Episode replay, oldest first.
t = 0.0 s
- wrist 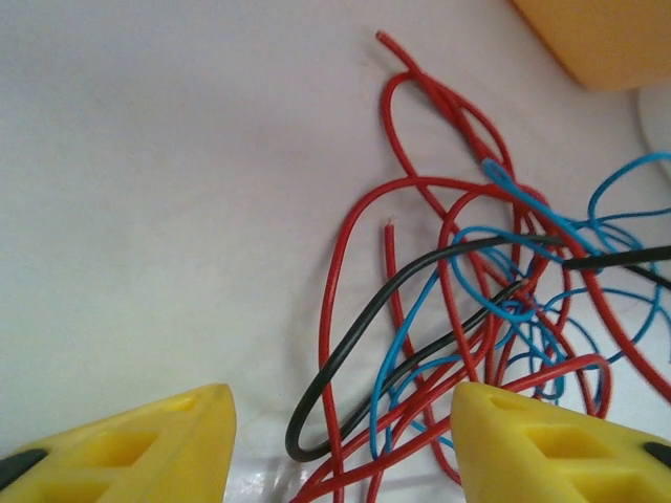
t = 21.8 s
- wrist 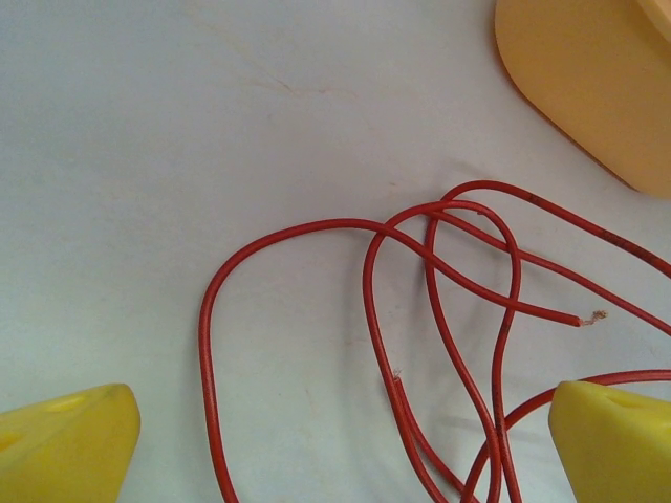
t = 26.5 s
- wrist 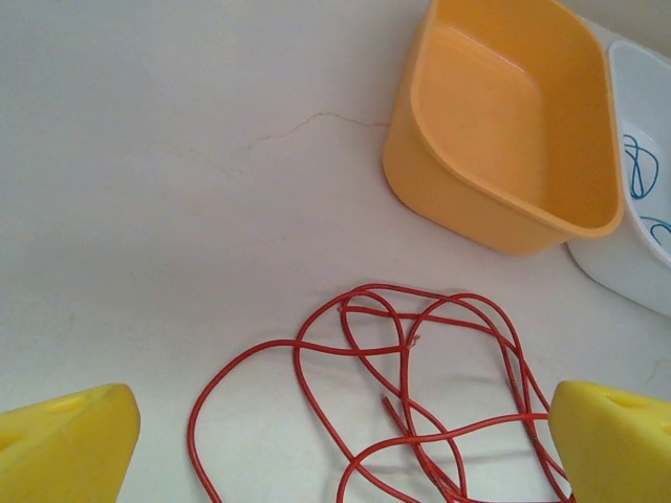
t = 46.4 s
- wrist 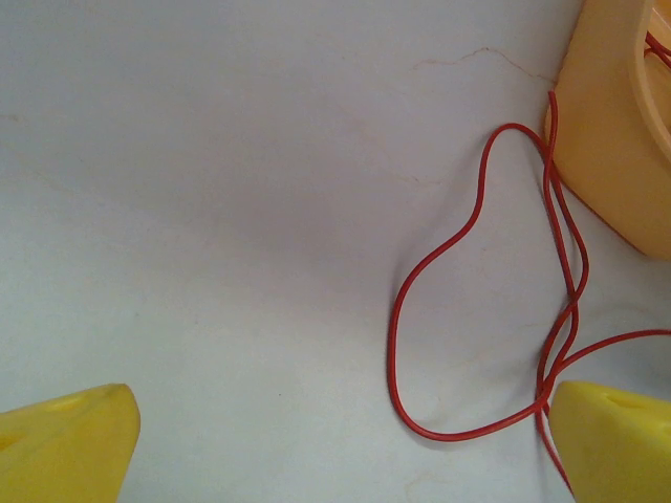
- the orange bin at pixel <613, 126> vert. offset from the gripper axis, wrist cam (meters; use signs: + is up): 0.040
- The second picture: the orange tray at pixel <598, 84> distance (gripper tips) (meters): 0.150
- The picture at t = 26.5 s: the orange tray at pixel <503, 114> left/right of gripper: right
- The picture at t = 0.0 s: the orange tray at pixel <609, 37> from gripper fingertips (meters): 0.182
